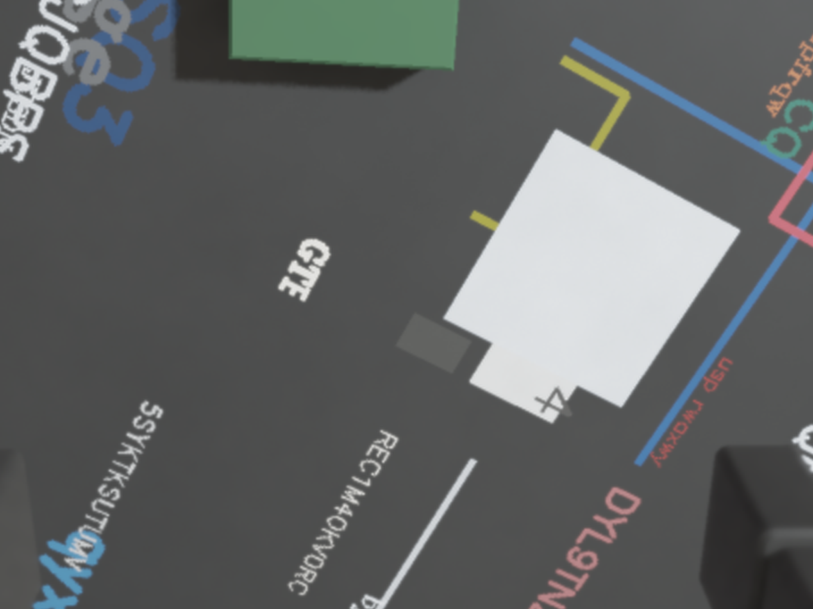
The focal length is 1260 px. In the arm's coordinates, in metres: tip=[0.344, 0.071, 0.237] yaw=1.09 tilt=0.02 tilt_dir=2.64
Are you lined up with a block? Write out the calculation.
Block: pixel (345, 6)
Going straight down, the gripper lands at: (368, 39)
Error right in the picture ≈ -0.006 m
Error up in the picture ≈ 0.009 m
Picture right, in the arm's axes = (cos(yaw), sin(yaw)) = (cos(1.09), sin(1.09)) = (0.462, 0.887)
Picture up, in the arm's axes = (-sin(yaw), cos(yaw)) = (-0.887, 0.462)
Move = error right * picture right + error up * picture up = -0.006 * (0.462, 0.887) + 0.009 * (-0.887, 0.462) = (-0.011, -0.001) m
Goal = tip + move = (0.344, 0.071) + (-0.011, -0.001) = (0.333, 0.070) m
Length of the move = sqrt((-0.011)^2 + (-0.001)^2) = 0.011 m
Lined up (within 0.02 m)? 0.011 < 0.02, so yes
